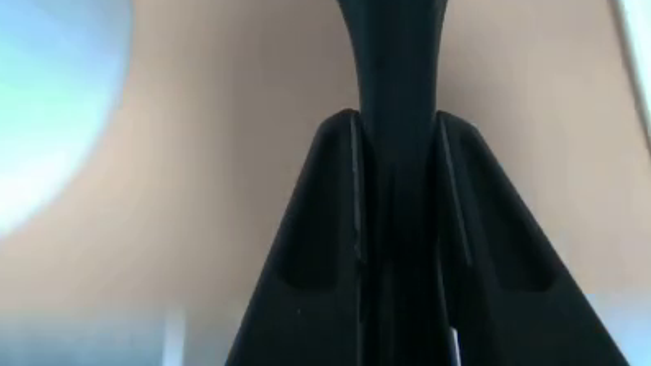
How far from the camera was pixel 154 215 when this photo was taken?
0.731 feet

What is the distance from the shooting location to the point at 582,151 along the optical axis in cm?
19.9

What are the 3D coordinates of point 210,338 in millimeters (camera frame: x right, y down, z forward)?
(-44, 60, 214)

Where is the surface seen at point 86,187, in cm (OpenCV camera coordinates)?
(-9.9, 0.2, 22.9)

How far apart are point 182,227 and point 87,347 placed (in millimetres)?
59

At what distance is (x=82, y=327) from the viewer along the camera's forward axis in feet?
0.727

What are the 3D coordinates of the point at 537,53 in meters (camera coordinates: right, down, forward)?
(0.084, -0.052, 0.206)

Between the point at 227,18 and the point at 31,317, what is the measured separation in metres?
0.146

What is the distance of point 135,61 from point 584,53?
189mm

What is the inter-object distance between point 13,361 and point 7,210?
6.1 centimetres

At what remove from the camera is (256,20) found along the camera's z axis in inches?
9.09

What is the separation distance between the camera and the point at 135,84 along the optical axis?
23.4 centimetres

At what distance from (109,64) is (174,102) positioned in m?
0.034

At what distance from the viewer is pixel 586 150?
199 mm

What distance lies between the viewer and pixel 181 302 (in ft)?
0.708

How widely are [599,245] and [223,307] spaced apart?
143 millimetres

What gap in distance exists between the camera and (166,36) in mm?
236

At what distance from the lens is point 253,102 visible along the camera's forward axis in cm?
22.4
